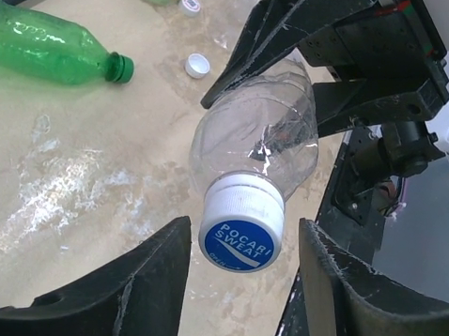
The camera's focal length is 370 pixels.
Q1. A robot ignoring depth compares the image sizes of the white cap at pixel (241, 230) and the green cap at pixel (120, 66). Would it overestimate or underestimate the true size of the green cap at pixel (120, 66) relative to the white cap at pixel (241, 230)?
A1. underestimate

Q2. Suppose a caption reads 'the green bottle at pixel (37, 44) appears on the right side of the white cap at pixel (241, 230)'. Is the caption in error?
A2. yes

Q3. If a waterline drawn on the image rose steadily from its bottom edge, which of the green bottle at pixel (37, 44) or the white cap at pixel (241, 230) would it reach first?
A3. the white cap

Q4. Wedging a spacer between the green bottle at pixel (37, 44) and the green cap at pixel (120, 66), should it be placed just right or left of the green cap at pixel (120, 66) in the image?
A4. left

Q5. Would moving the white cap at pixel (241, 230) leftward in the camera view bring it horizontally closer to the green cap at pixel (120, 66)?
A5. yes

